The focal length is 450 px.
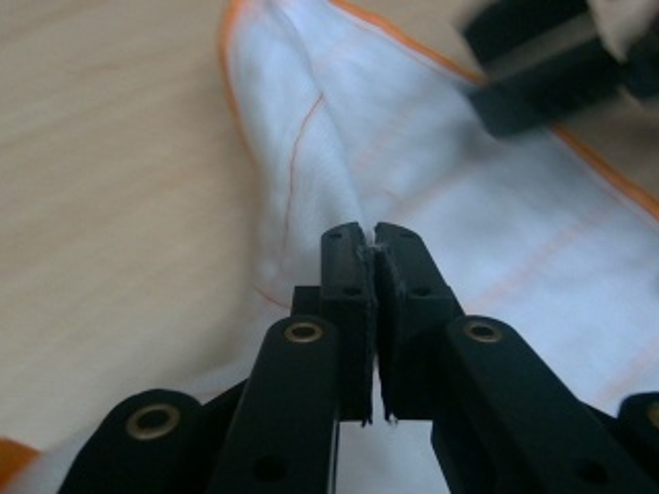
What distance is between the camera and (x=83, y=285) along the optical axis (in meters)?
0.14

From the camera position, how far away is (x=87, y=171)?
0.17 metres

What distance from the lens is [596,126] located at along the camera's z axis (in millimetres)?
201

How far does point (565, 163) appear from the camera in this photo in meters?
0.19

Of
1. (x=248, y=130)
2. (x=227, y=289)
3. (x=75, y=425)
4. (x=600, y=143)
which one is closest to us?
(x=75, y=425)

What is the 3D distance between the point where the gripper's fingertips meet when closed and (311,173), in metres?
0.04

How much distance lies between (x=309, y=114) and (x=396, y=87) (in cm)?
6.1

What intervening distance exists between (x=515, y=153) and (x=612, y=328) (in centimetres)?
7.9

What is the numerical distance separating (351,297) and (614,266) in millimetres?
135

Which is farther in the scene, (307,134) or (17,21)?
(17,21)

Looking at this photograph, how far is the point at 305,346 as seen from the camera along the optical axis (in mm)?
68

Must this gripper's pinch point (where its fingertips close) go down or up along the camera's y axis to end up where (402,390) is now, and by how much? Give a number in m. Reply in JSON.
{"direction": "down", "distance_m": 0.019}

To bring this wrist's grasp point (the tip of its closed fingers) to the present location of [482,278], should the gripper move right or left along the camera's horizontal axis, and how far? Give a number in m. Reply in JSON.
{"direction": "right", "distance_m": 0.045}

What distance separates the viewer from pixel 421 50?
0.22m

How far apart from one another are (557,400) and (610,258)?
0.449 feet

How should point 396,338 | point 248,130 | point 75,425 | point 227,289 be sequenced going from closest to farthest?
point 396,338
point 75,425
point 227,289
point 248,130

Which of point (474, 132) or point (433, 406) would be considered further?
point (474, 132)

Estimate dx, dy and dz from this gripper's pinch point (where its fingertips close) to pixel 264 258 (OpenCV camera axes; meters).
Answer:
(-0.031, -0.003, 0.041)

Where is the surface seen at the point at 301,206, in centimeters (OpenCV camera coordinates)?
(-0.9, -1.2, 13.5)

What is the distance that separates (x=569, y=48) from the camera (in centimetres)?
15.1

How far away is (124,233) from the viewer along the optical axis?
155 millimetres

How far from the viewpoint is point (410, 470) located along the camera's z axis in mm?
128

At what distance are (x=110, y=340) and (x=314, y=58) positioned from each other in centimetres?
14.8

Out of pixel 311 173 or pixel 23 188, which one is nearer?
pixel 311 173

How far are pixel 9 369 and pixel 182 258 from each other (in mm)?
60

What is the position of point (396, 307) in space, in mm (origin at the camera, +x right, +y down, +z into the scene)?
(12, 11, 78)

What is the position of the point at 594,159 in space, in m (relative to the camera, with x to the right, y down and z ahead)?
(0.113, -0.038, 0.192)
